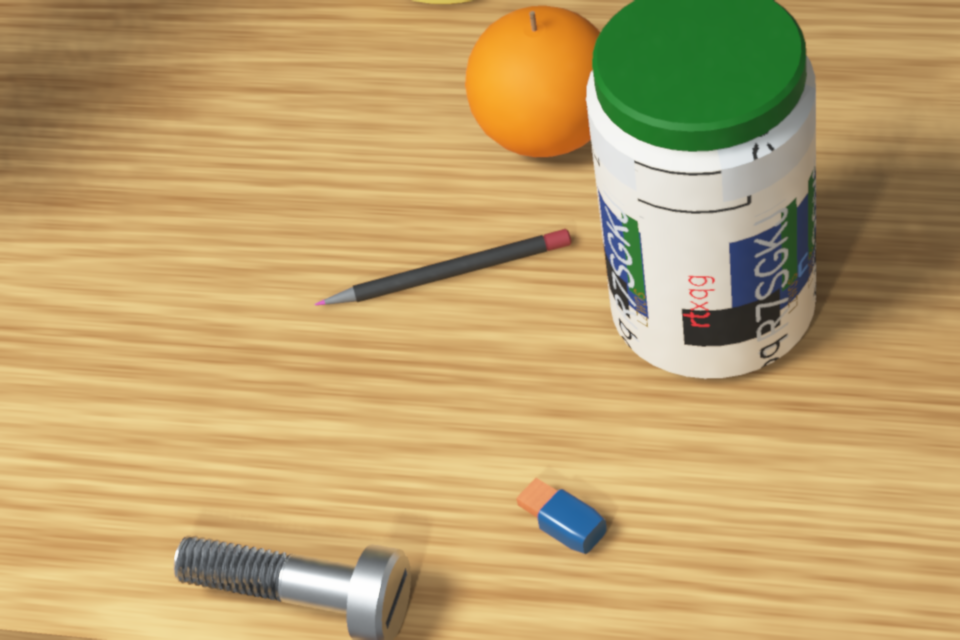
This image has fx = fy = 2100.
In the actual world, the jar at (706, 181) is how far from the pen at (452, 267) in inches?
roughly 7.1 inches
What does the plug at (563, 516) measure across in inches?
roughly 0.7 inches
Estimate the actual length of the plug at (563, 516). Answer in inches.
roughly 1.5 inches
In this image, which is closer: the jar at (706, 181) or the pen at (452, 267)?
the jar
